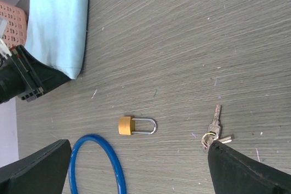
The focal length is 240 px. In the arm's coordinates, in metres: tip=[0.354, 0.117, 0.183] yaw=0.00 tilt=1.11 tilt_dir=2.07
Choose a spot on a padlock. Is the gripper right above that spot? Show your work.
Padlock: pixel (128, 125)
Where the gripper would land: (241, 134)
Gap right in the picture ≈ -0.173 m
Gap up in the picture ≈ 0.009 m
Picture right, in the arm's axes = (cos(yaw), sin(yaw)) = (cos(0.00), sin(0.00)) = (1.000, 0.000)
Picture up, in the arm's axes = (-sin(yaw), cos(yaw)) = (0.000, 1.000)
Move = gap right × picture right + gap up × picture up = -0.173 × (1.000, 0.000) + 0.009 × (0.000, 1.000) = (-0.173, 0.009) m
New position = tip + move = (0.354, 0.117) + (-0.173, 0.009) = (0.181, 0.126) m
Length of the move = √((-0.173)² + 0.009²) = 0.173 m
Lined up (within 0.02 m)? 0.173 ≥ 0.02, so no
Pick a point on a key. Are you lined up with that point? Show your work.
Key: pixel (214, 124)
Where the gripper would land: (241, 134)
Gap right in the picture ≈ -0.031 m
Gap up in the picture ≈ 0.011 m
Picture right, in the arm's axes = (cos(yaw), sin(yaw)) = (cos(0.00), sin(0.00)) = (1.000, 0.000)
Picture up, in the arm's axes = (-sin(yaw), cos(yaw)) = (0.000, 1.000)
Move = gap right × picture right + gap up × picture up = -0.031 × (1.000, 0.000) + 0.011 × (0.000, 1.000) = (-0.031, 0.011) m
New position = tip + move = (0.354, 0.117) + (-0.031, 0.011) = (0.323, 0.128) m
Length of the move = √((-0.031)² + 0.011²) = 0.033 m
Lined up (within 0.02 m)? 0.033 ≥ 0.02, so no
